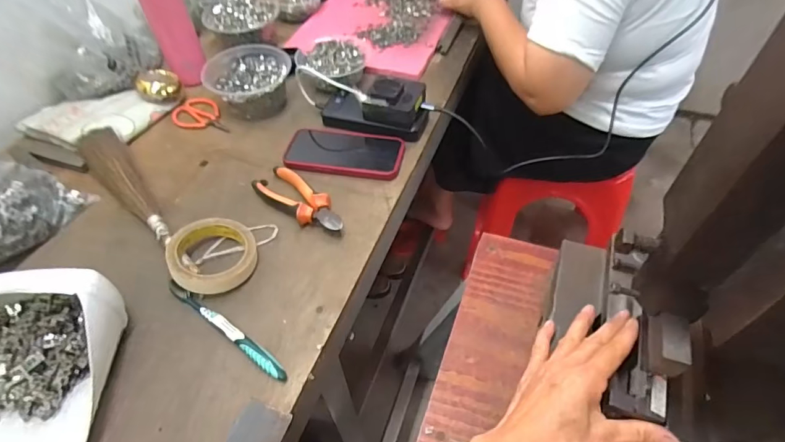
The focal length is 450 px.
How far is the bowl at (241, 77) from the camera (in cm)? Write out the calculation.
Edge pixels: (201, 73), (289, 73)
Real span across the view: about 14.1 cm
Span in pixels = 289 - 201 = 88 px
Depth = focal length * real span / span in pixels = 450 * 14.1 / 88 = 72.1 cm
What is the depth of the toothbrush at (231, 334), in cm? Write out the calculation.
Edge pixels: (170, 280), (286, 380)
Real span across the view: about 16.5 cm
Span in pixels = sqrt((286 - 170)^2 + (380 - 280)^2) = 153 px
Depth = focal length * real span / span in pixels = 450 * 16.5 / 153 = 48.5 cm
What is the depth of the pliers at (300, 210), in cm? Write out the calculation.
Edge pixels: (263, 180), (340, 232)
Real span across the view: about 12.3 cm
Span in pixels = sqrt((340 - 263)^2 + (232 - 180)^2) = 93 px
Depth = focal length * real span / span in pixels = 450 * 12.3 / 93 = 59.5 cm
